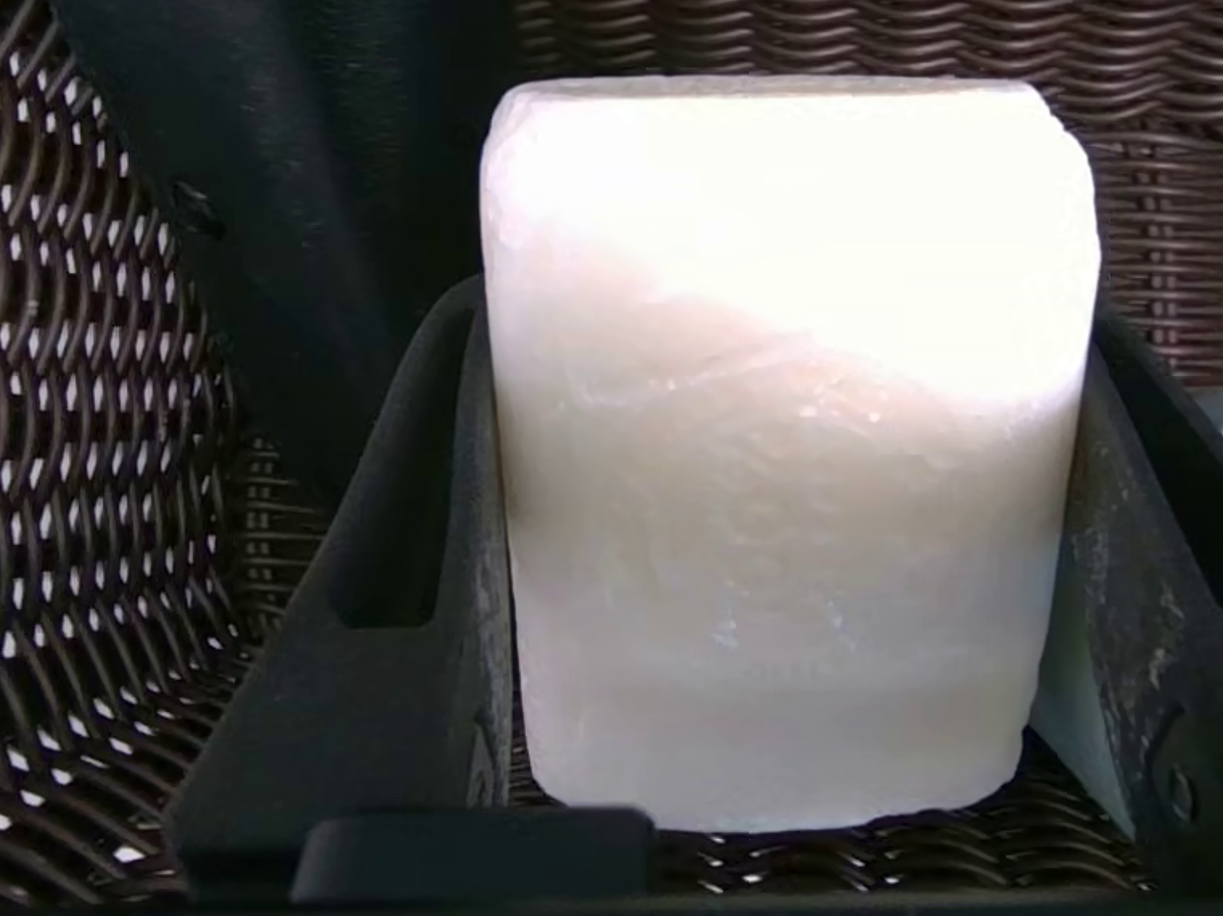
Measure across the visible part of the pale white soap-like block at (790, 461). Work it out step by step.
True size: about 8.6 cm
Edge pixels: (790, 79), (790, 828)
Apparent size = 828 - 79 = 749 px
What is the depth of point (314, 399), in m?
0.168
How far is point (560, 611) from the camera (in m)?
0.116
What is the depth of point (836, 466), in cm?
10.9
